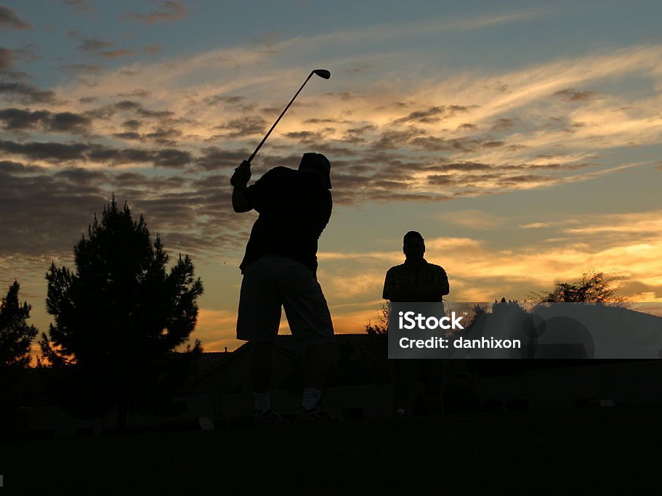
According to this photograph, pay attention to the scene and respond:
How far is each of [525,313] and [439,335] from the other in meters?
43.9

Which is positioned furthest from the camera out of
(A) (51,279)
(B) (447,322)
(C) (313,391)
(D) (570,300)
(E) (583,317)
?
(D) (570,300)

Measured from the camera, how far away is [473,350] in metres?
49.9

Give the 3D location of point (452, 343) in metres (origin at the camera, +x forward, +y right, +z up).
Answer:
(43.76, 5.76, -4.55)

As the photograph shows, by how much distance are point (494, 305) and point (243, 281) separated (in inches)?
1885

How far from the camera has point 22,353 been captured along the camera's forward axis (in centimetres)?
4686

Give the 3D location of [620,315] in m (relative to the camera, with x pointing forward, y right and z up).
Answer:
(53.26, 16.64, -3.89)

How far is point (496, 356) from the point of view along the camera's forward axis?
159 ft

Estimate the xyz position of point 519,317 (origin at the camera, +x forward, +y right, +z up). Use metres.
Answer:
(51.69, 10.53, -3.90)

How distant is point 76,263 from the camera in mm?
45604

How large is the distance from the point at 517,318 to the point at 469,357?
405 centimetres

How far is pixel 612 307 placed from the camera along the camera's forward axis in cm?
5476

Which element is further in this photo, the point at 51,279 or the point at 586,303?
the point at 586,303

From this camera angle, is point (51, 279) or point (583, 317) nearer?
point (51, 279)

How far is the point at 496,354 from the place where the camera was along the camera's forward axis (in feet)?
160

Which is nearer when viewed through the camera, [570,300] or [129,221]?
[129,221]

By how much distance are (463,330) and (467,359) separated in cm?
200

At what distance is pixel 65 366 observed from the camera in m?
44.8

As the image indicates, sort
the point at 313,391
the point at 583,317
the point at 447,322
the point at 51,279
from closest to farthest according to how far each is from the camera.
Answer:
the point at 313,391 → the point at 447,322 → the point at 51,279 → the point at 583,317

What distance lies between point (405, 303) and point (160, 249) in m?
37.5

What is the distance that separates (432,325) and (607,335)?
133 feet

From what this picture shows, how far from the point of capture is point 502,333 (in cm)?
5101

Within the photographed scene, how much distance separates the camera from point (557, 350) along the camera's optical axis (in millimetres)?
46419
